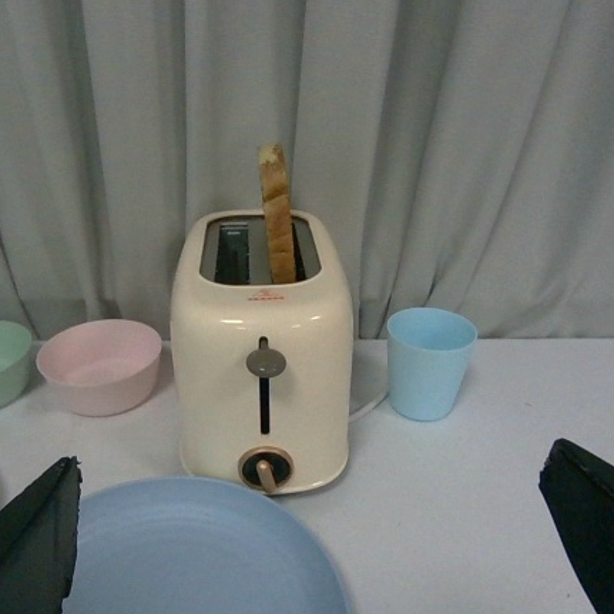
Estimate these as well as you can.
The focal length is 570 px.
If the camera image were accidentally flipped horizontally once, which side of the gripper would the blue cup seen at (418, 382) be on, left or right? left
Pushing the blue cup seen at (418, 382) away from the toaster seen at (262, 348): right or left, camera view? right
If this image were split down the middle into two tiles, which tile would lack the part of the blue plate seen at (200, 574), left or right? right
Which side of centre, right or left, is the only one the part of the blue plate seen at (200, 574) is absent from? right
